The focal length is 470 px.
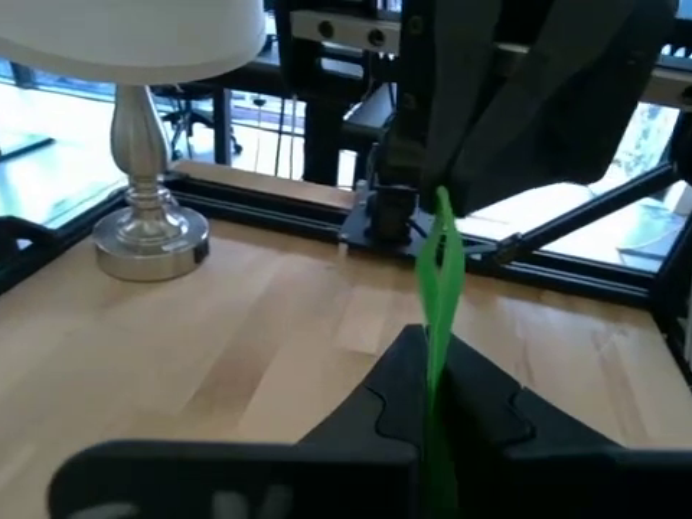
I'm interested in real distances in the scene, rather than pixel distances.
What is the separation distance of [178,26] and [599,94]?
33.5 cm

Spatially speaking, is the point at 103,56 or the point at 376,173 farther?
the point at 376,173

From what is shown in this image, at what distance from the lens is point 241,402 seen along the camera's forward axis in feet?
1.326

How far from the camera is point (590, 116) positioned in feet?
0.445

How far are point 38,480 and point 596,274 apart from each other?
640mm

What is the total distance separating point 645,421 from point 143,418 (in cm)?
45.2

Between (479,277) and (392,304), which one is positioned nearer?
(392,304)

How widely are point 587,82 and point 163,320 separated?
44.8cm

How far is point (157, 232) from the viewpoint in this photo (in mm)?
542

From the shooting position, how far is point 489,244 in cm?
62.4

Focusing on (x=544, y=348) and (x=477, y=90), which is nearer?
(x=477, y=90)

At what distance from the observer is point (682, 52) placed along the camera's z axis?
0.139 m

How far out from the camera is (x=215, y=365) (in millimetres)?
437

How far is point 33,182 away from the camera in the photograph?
2631mm

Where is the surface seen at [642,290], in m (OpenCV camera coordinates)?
(0.389, 0.041, 0.592)

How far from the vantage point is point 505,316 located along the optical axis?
1.785 feet

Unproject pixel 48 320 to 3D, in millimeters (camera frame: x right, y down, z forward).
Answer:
(-290, 60, 463)
